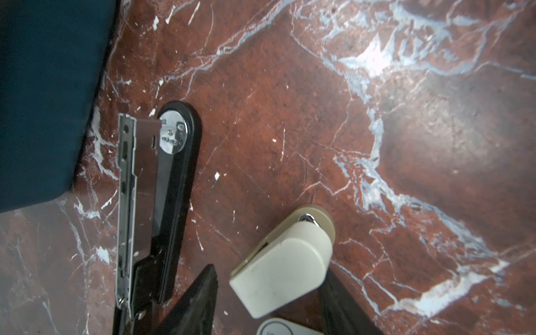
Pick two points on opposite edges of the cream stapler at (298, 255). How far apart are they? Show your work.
Physical size ≈ 6.1 cm
Edge pixels: (243, 305), (334, 224)
Apparent size = √((334 - 243)² + (305 - 224)²) = 122 px
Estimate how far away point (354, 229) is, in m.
0.107
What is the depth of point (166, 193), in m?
0.140
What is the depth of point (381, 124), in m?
0.098
